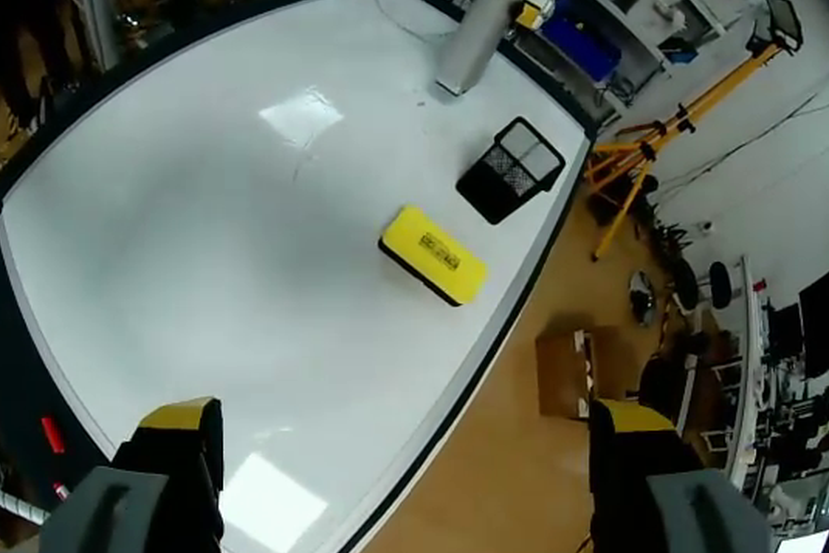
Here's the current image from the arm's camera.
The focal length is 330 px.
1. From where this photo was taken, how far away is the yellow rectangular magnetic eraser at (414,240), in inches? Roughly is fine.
12 inches
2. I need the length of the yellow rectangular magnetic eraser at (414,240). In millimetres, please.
108 millimetres
